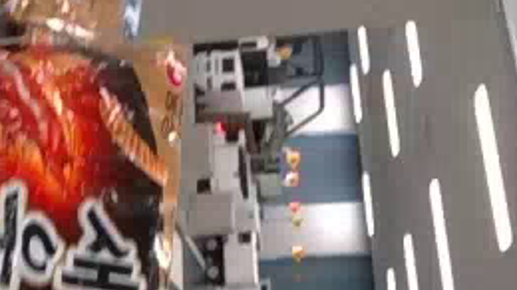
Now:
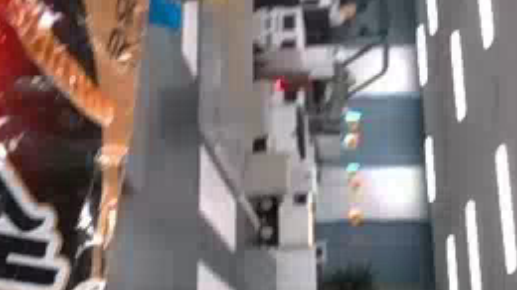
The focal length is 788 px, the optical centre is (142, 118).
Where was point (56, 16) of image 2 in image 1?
[130, 111]
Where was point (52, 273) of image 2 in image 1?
[136, 287]
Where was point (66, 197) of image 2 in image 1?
[142, 234]
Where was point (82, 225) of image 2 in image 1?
[153, 253]
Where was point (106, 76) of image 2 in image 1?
[162, 150]
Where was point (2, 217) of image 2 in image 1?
[104, 249]
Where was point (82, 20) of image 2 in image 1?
[146, 112]
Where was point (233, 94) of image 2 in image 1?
hidden
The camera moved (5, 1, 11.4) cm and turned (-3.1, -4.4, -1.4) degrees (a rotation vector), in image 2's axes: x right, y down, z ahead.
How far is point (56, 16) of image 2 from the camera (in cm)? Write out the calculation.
In image 1: (130, 111)
Lens distortion: small
Corrected for the turn = (130, 111) rotated by (3.1, 4.4, 1.4) degrees = (191, 69)
Disparity in x = 191 − 56 = 135 px
Pixels from centre = 191 − 142 = 49 px
Depth = (focal length × move right − pixels from centre × move ahead) / disparity = (788 × 5 − 49 × 11.4) / 135 = (3940 − 558.6) / 135 = 3381.4 / 135 = 25.0 cm
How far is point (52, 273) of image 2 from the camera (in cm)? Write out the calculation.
In image 1: (136, 287)
Lens distortion: small
Corrected for the turn = (136, 287) rotated by (3.1, 4.4, 1.4) degrees = (193, 244)
Disparity in x = 193 − 52 = 141 px
Pixels from centre = 193 − 142 = 51 px
Depth = (focal length × move right − pixels from centre × move ahead) / disparity = (788 × 5 − 51 × 11.4) / 141 = (3940 − 581.4) / 141 = 3358.6 / 141 = 23.8 cm
